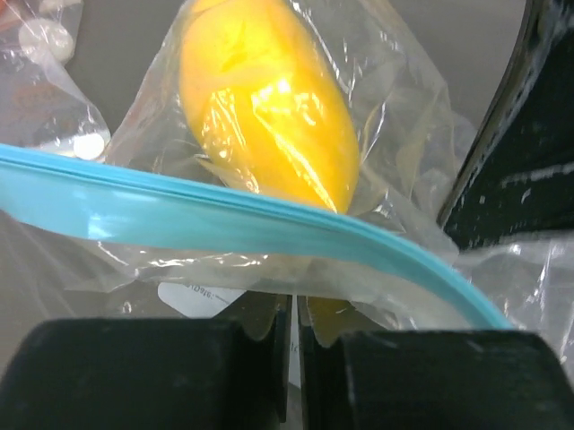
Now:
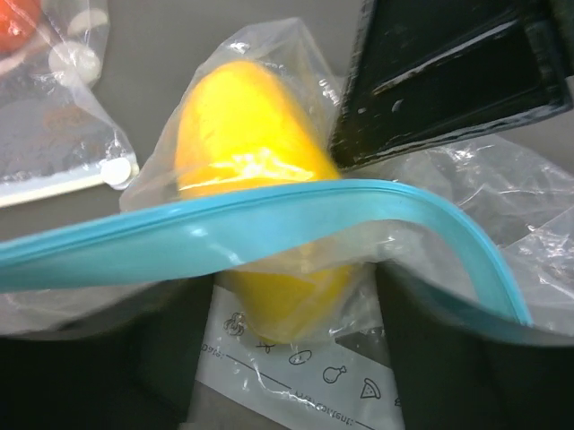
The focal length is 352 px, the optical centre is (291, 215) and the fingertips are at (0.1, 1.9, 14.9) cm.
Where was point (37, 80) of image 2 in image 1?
[6, 53]
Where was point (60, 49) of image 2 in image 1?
[32, 25]
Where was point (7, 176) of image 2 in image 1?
out of view
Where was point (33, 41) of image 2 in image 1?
[3, 17]
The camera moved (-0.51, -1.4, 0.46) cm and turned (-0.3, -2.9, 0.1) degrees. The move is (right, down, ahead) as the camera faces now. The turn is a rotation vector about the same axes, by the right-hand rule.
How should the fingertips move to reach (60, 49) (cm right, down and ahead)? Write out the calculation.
In image 1: (32, 25)
Lens distortion: small
Corrected for the turn = (32, 25) rotated by (0.3, 2.9, -0.1) degrees = (58, 30)
Disparity in y = 30 − 49 = -19 px
Pixels from centre = 30 − 215 = -185 px
Depth = (focal length × move down − pixels from centre × move ahead) ÷ disparity = (352 × (-1.4) − (-185) × 0.46) ÷ (-19) = (-492.8 − (-85.1)) ÷ (-19) = -407.7 ÷ (-19) = 21.5 cm
Right of the camera ≈ -14.3 cm
Down from the camera ≈ -10.3 cm
From the fingertips = (right, down, depth) − fingertips = (-14.3, -10.3, 21.5) − (0.1, 1.9, 14.9) = (-14.4, -12.2, 6.6) cm
Between the fingers? no
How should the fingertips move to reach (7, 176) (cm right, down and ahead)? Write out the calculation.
In image 1: out of view, so can't triangulate
Depth ≈ 18.7 cm
Right of the camera ≈ -15.3 cm
Down from the camera ≈ -2.1 cm
From the fingertips = (right, down, depth) − fingertips = (-15.3, -2.1, 18.7) − (0.1, 1.9, 14.9) = (-15.4, -4.0, 3.8) cm
Between the fingers? no
